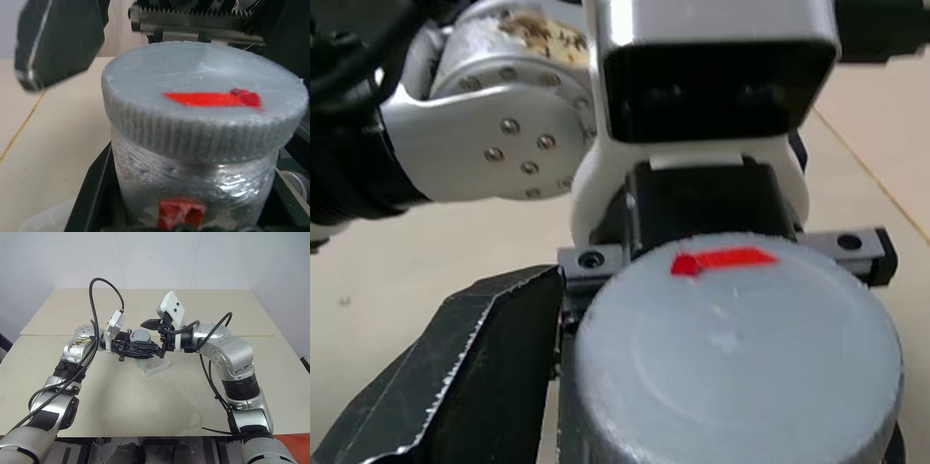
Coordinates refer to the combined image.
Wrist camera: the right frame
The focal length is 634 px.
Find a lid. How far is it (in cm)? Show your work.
Pixel: (736, 362)
Endpoints: (574, 381), (902, 381)
Apparent size = 902 - 574 = 328 px
Physical size ~ 4.5 cm
Distance = focal length * physical size / apparent size = 634 * 4.5 / 328 = 8.7 cm
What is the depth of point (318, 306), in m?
0.367
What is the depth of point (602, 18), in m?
0.104
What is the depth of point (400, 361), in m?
0.067
